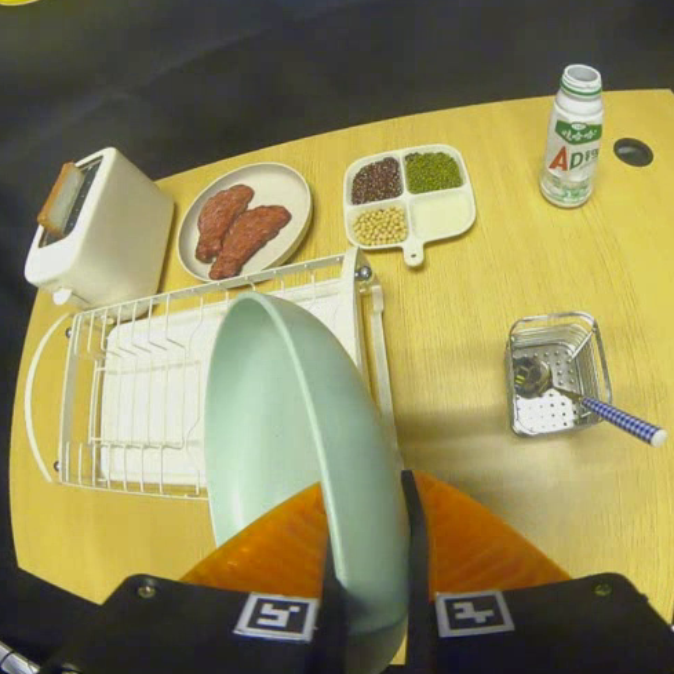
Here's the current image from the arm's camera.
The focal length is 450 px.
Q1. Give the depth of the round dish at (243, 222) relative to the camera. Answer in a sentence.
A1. The round dish at (243, 222) sits about 57.5cm away.

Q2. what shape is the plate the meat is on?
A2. Round

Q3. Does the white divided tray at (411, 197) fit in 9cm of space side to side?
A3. Nope.

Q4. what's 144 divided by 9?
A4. 16

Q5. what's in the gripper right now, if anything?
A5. It's holding a pale green dish by its edge.

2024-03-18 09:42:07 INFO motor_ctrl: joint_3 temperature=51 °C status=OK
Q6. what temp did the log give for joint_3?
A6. 51 °C

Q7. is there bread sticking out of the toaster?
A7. Yes, a slice of bread is poking out of the top.

